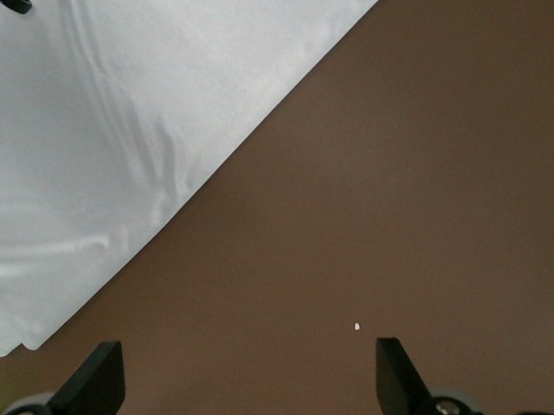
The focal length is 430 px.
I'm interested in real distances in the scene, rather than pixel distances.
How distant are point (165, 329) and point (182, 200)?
18.5 cm

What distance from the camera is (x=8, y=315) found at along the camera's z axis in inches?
22.67

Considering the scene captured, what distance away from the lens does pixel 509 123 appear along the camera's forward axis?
578mm

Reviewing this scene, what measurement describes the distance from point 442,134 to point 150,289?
447mm

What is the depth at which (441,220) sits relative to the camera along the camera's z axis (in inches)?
23.65

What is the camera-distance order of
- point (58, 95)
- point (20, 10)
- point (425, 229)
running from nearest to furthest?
point (20, 10) < point (58, 95) < point (425, 229)

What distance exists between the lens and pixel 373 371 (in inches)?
25.30

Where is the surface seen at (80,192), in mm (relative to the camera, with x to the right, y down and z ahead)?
(-252, -20, 551)

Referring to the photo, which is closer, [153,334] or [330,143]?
[330,143]

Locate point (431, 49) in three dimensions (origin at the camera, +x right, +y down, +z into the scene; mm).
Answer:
(201, -206, 548)

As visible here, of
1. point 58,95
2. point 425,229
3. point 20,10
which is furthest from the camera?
point 425,229

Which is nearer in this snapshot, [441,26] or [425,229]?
[441,26]

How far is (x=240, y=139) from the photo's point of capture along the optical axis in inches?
21.76

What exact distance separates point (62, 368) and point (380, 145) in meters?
0.534

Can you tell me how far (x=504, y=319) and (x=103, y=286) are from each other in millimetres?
579

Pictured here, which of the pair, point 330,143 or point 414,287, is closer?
point 330,143

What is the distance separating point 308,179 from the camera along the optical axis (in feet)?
1.881

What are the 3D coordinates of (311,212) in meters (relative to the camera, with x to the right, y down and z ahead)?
(0.047, 0.006, 0.583)

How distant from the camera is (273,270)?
1.958ft

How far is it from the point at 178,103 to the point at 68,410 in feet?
1.529

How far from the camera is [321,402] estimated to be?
0.647 meters

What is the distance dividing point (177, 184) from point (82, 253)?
155 millimetres

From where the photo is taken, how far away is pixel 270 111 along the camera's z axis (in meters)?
0.548
